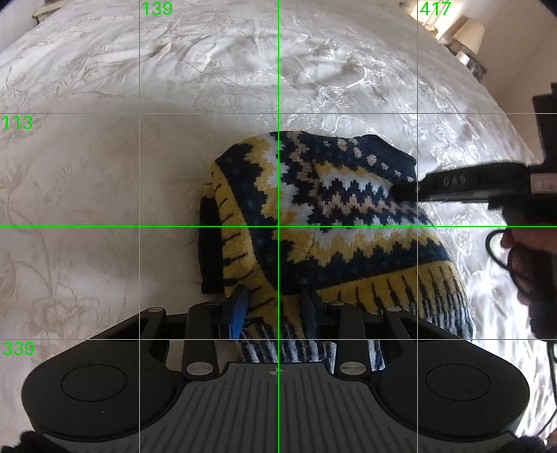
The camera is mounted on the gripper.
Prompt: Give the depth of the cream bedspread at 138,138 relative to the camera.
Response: Roughly 19.3 centimetres.

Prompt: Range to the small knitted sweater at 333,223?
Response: Roughly 17.9 centimetres.

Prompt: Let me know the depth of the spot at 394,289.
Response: Roughly 16.3 centimetres.

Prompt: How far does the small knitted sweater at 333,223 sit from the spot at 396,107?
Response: Roughly 30.6 centimetres.

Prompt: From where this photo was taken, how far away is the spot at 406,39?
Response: Roughly 67.2 centimetres.

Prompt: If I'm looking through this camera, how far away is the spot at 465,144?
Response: Roughly 39.7 centimetres.

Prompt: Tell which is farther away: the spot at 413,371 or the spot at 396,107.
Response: The spot at 396,107.

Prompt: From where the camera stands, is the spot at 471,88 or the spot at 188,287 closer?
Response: The spot at 188,287.

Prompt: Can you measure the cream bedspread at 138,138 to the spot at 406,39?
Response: Roughly 100.1 centimetres.

